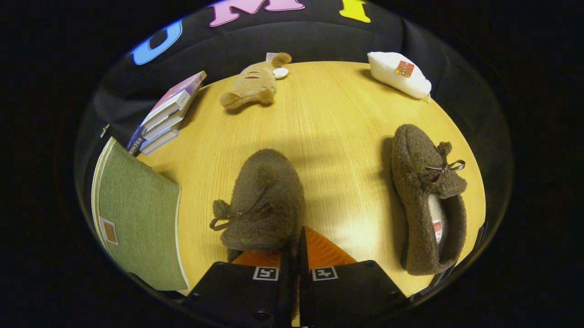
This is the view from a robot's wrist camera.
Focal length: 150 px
How much distance separates the camera from the spot at pixel (x=310, y=70)?
(A) 63.4 centimeters
(B) 36.9 centimeters
Answer:
(B)
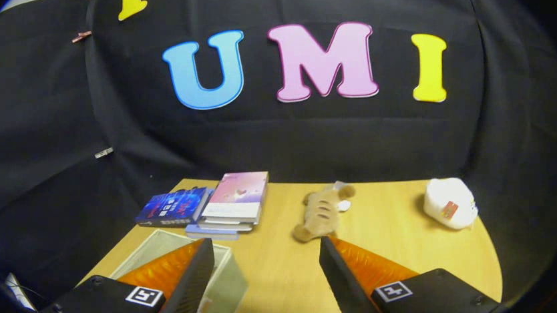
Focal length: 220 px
How much distance separates the camera from the dark blue book at (x=175, y=206)?
(A) 119.5 centimeters
(B) 19.3 centimeters
(C) 65.1 centimeters
(D) 35.4 centimeters
Answer:
(C)
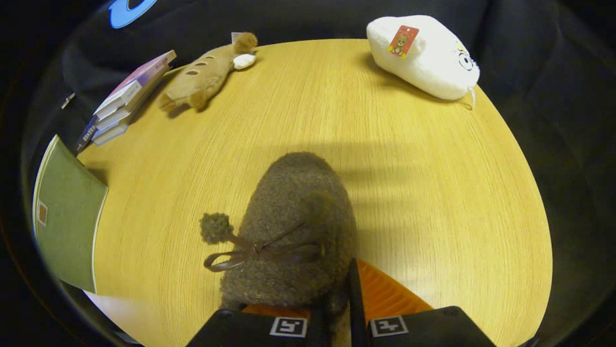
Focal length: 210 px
How much distance separates the camera from the white plush toy at (x=428, y=58)?
(A) 19.9 centimeters
(B) 14.1 centimeters
Answer:
(A)
